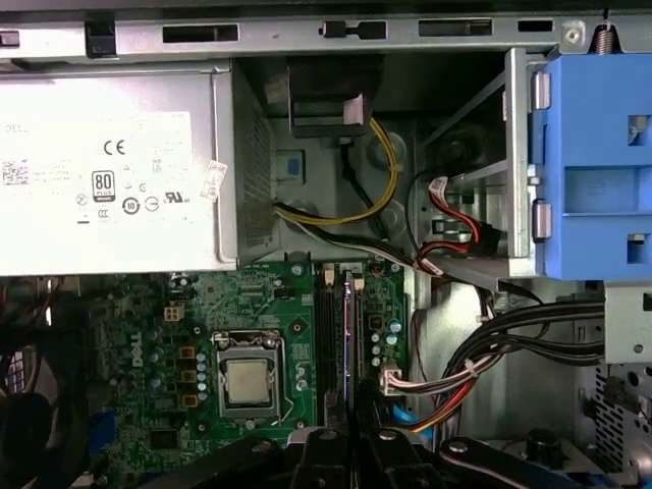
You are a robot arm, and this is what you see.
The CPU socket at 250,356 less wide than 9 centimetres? Yes.
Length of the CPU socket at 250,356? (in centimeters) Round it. 7 centimetres.
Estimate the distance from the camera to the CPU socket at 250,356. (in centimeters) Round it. 30 centimetres.
